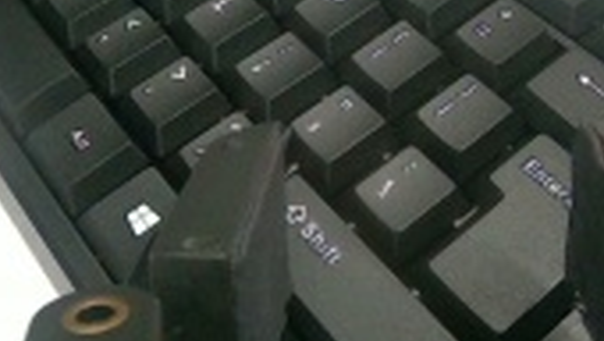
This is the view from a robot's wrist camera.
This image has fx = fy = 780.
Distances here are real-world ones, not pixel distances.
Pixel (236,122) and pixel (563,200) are 62 mm apart.
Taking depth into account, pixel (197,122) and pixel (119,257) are 30 mm apart.
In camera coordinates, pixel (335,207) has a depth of 141 mm.
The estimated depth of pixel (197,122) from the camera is 151 mm.
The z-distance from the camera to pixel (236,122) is 149 mm.
